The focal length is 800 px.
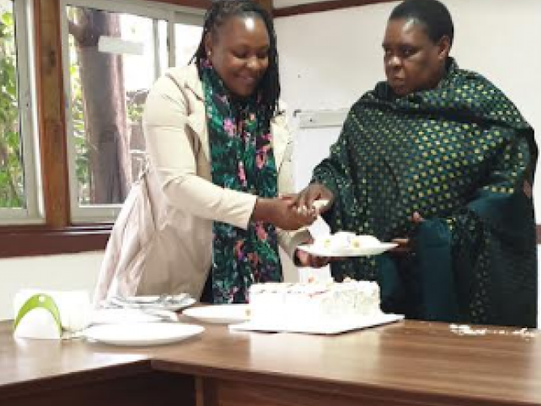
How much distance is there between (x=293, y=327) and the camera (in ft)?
4.37

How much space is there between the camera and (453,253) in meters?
1.64

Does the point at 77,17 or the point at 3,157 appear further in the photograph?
the point at 77,17

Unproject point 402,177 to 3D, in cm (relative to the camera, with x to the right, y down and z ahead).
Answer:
(29, -6, 176)

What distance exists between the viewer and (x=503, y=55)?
9.92ft

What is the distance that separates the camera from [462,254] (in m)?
1.65

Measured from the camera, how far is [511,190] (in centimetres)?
167

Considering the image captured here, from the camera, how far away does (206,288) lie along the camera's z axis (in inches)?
70.4

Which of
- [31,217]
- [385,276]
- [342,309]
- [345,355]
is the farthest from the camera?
[31,217]

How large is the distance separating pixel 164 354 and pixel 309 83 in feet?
8.14

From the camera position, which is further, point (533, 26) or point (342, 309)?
point (533, 26)

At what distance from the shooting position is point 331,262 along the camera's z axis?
5.88 feet

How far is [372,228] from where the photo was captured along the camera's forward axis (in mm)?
1790

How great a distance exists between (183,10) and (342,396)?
261 centimetres

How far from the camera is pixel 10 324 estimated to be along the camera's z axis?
1.52m

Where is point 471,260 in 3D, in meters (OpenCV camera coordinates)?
(0.42, 0.12, 1.68)

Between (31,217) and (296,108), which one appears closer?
(31,217)

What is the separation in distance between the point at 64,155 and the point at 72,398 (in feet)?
6.05

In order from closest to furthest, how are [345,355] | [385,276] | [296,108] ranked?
1. [345,355]
2. [385,276]
3. [296,108]

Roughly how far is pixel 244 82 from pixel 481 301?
0.70 m

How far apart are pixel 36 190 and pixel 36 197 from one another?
2cm

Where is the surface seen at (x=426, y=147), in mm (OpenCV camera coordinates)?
(346, -122, 1772)

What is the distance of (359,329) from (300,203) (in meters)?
0.41
